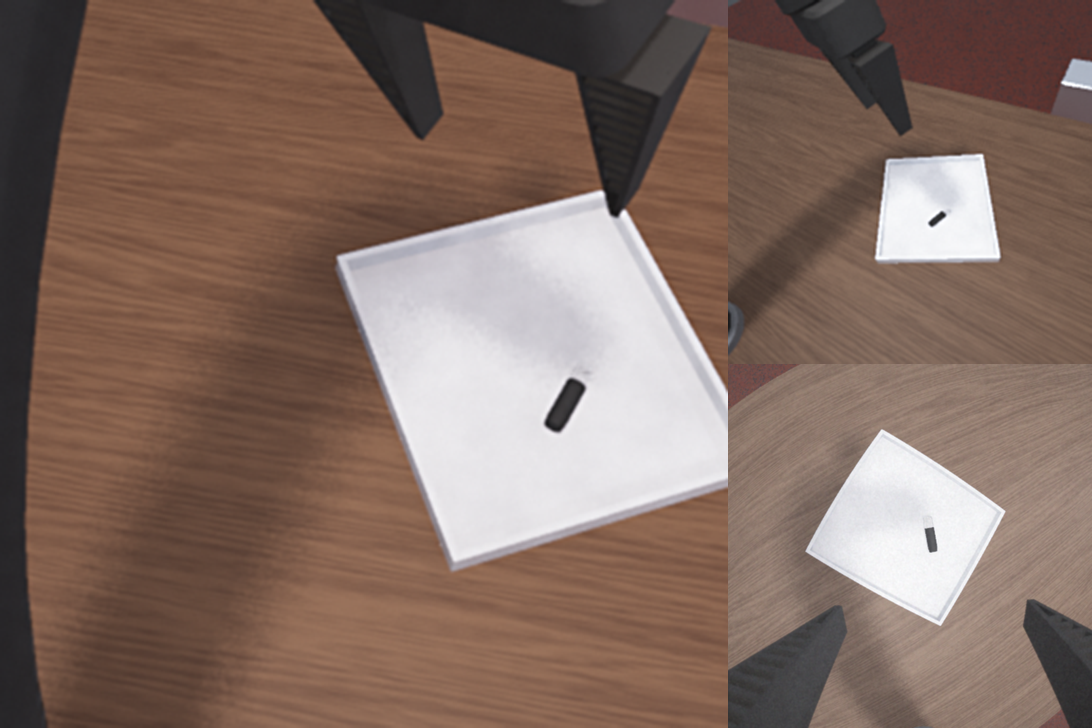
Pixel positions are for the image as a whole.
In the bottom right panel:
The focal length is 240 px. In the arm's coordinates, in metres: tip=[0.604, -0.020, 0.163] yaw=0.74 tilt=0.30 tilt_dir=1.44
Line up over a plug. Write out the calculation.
Plug: pixel (930, 535)
Going straight down, the gripper lands at: (896, 564)
Gap right in the picture ≈ 0.048 m
Gap up in the picture ≈ 0.039 m
Picture right, in the arm's axes = (cos(yaw), sin(yaw)) = (cos(0.74), sin(0.74)) = (0.738, 0.674)
Picture up, in the arm's axes = (-sin(yaw), cos(yaw)) = (-0.674, 0.738)
Move = gap right × picture right + gap up × picture up = 0.048 × (0.738, 0.674) + 0.039 × (-0.674, 0.738) = (0.009, 0.061) m
Target = tip + move = (0.604, -0.020) + (0.009, 0.061) = (0.613, 0.041) m
Distance to move = √(0.009² + 0.061²) = 0.062 m
Already lined up (within 0.02 m)? 0.062 ≥ 0.02, so no
